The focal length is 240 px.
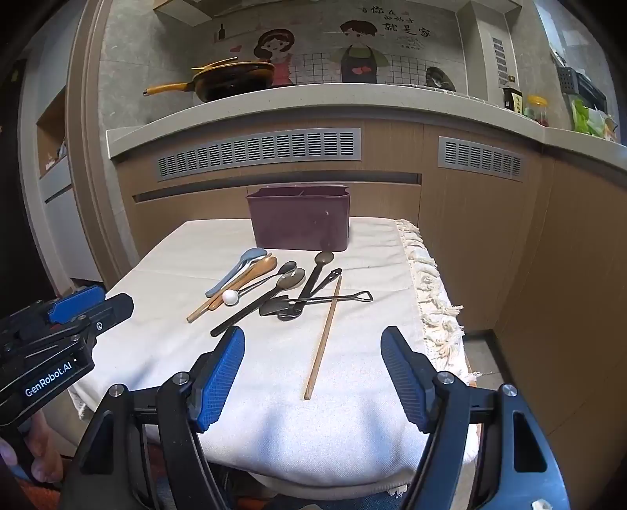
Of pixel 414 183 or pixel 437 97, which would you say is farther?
pixel 414 183

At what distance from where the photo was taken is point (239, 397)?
198 mm

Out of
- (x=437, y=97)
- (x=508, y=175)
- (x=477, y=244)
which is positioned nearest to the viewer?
(x=437, y=97)

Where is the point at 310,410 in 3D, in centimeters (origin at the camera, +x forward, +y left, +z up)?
(18.5, 0.2, -12.7)

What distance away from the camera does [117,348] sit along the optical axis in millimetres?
237

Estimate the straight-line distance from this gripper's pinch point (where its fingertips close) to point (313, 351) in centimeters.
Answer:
12.9

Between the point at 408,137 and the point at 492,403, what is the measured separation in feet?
1.850

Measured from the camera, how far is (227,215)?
632mm

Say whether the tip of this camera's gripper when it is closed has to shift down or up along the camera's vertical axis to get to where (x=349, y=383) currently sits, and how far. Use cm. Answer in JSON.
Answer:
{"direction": "down", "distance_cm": 7.4}

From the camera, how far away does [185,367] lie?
0.225 m

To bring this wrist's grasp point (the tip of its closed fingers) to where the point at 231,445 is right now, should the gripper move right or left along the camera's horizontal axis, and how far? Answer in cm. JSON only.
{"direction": "left", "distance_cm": 6.9}

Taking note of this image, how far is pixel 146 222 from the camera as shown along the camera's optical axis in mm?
673

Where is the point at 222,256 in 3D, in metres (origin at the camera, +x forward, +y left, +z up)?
(0.448, 0.176, 0.019)

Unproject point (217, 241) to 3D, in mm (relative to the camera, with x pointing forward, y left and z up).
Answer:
(513, 215, 57)

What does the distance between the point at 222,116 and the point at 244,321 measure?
48.3cm

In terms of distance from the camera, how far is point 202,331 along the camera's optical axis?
0.276m

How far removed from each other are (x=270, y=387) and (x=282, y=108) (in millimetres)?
530

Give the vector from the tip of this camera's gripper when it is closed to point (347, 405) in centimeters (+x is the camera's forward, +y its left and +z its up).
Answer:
(5.8, -3.0, -8.7)

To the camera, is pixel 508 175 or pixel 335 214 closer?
pixel 335 214

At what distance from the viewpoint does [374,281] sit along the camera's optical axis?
348mm

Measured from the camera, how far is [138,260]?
0.749 m

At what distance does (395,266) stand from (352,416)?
0.252 meters

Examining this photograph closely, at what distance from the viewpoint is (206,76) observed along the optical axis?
0.539 metres

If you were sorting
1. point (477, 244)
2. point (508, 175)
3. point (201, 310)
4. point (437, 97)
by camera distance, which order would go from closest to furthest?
point (201, 310), point (437, 97), point (508, 175), point (477, 244)

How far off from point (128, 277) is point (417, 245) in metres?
0.591

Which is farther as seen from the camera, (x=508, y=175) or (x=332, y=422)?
(x=508, y=175)

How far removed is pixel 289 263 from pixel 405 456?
32.3cm
